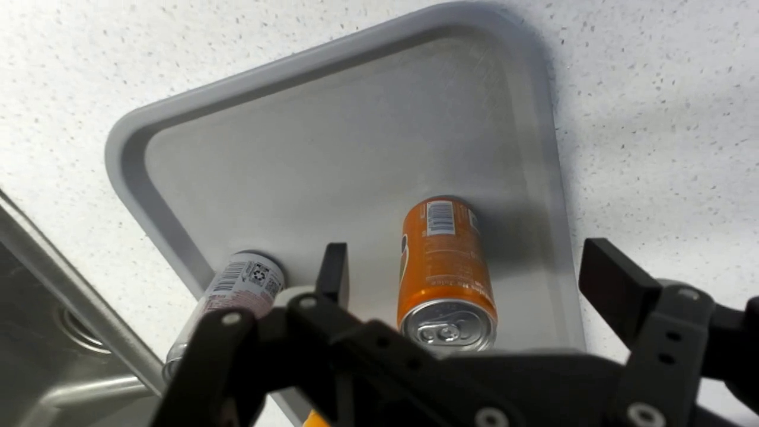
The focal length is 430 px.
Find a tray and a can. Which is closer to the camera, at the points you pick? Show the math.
Tray: pixel (283, 161), depth ≈ 31.1 cm
Can: pixel (446, 306), depth ≈ 23.3 cm
Depths: 23.3 < 31.1
Closer to the camera: can
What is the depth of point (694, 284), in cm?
34.7
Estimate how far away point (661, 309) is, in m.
0.10
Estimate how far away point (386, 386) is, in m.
0.08
